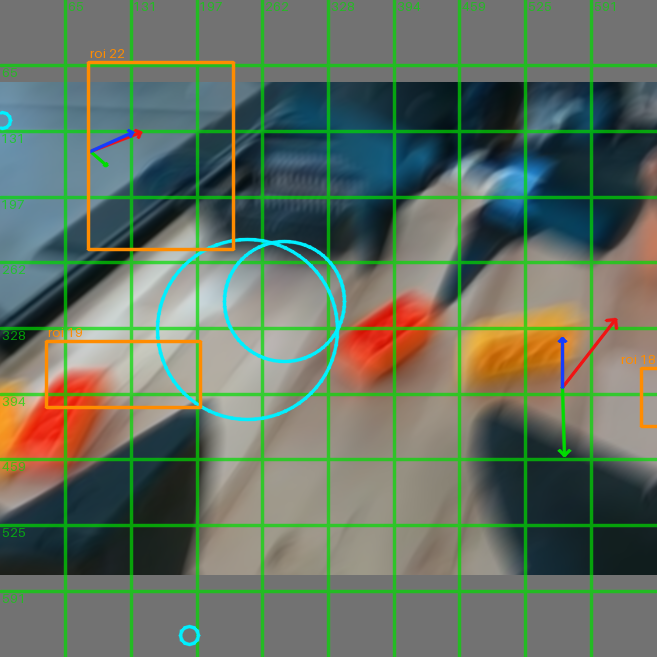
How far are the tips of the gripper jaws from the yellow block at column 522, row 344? ~10.5 inches
